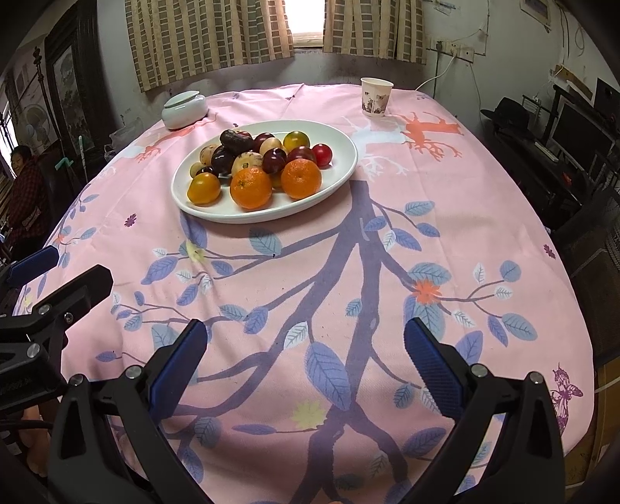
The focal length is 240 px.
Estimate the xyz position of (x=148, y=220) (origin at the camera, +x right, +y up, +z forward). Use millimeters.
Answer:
(-223, 46, 281)

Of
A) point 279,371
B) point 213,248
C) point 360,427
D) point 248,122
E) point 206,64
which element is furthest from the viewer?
point 206,64

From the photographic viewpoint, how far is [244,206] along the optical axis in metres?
0.25

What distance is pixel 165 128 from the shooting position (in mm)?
541

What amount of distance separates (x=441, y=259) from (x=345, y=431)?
6.94 inches

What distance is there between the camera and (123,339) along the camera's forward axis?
170 mm

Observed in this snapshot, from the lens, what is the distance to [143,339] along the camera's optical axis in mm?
173

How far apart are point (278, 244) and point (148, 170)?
354 millimetres

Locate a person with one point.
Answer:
[23, 186]

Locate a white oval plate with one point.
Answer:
(345, 171)

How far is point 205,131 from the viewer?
464mm

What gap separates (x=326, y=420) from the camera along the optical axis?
0.13m

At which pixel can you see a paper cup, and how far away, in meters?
(375, 97), 0.411 meters

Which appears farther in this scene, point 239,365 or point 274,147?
point 274,147

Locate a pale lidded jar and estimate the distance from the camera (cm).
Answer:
[184, 108], 48.4 cm

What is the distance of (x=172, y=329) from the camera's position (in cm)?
17.9

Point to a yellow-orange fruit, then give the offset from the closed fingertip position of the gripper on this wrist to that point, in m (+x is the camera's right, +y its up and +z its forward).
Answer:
(204,188), offset (-0.124, 0.114, 0.130)

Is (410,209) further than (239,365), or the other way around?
(410,209)

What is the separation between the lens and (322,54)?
2.809ft

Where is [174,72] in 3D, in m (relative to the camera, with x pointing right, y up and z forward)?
(-0.717, 0.979, 0.855)

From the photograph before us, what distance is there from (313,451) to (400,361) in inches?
3.54

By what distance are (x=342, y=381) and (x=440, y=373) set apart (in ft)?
0.32
